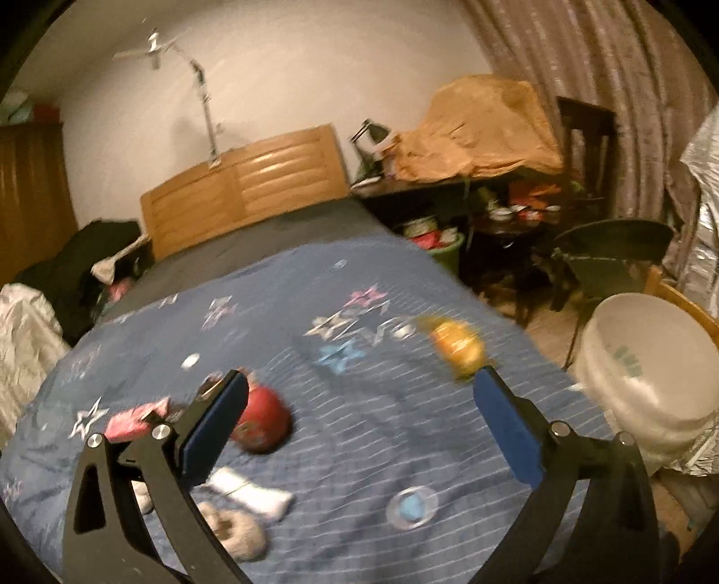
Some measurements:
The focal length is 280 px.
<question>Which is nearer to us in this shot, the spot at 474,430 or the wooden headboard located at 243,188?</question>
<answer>the spot at 474,430</answer>
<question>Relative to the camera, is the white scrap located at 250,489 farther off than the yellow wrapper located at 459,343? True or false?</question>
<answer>false</answer>
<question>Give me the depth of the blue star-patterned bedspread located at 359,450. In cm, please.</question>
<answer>23.5 cm</answer>
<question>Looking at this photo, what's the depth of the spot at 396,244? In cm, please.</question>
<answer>74.4 cm</answer>
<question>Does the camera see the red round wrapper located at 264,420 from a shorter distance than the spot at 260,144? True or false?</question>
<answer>true</answer>
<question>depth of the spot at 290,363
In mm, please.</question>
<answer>386 mm</answer>
